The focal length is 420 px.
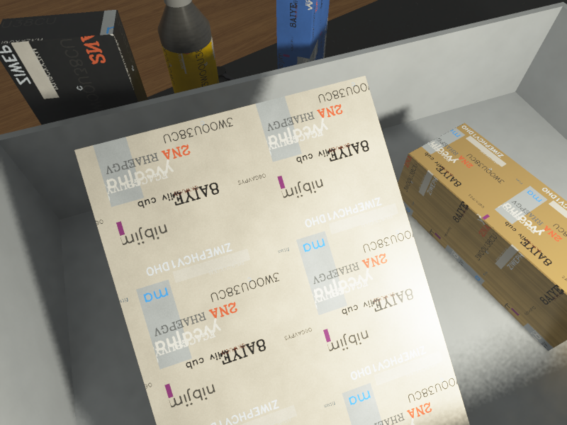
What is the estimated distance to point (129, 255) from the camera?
27.9 centimetres

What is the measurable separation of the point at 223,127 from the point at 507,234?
24.7 cm

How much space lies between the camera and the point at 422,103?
50.8 centimetres

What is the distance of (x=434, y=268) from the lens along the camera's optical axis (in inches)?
16.06

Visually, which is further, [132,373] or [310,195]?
[132,373]

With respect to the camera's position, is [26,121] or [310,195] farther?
[26,121]

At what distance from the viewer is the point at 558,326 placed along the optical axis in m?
0.34

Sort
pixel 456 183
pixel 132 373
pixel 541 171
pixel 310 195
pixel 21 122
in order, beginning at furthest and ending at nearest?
pixel 21 122 → pixel 541 171 → pixel 456 183 → pixel 132 373 → pixel 310 195

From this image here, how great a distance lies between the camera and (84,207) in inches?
17.40

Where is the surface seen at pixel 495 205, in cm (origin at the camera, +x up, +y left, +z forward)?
(0.6, -18.4, 36.3)

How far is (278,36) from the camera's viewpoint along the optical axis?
0.46 metres

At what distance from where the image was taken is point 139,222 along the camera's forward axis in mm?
281

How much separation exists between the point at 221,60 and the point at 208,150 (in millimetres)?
1986

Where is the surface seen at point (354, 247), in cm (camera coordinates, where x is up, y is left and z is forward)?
(-2.5, -5.1, 30.1)

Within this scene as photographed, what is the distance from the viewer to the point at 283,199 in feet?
0.97

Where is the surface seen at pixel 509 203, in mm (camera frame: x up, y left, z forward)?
(8, -197, 365)

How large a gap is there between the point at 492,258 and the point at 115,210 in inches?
12.28

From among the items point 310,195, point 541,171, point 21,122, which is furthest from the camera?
point 21,122

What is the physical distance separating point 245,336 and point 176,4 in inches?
13.91

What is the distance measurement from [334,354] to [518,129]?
39.5 cm

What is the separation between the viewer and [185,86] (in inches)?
20.08

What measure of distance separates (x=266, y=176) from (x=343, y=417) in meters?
0.18

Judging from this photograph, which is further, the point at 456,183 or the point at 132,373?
the point at 456,183
